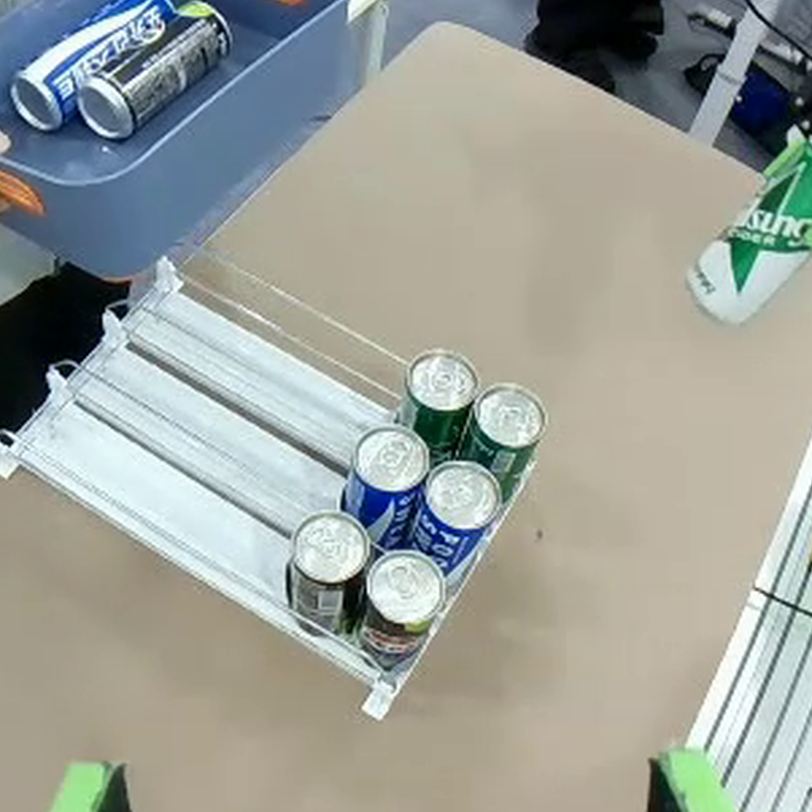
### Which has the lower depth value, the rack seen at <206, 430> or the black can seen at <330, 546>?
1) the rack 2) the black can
2) the black can

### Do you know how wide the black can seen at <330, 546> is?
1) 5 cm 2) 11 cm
1) 5 cm

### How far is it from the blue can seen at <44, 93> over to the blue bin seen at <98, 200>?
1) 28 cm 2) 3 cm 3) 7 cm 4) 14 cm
4) 14 cm

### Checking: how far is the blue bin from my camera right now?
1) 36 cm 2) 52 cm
2) 52 cm

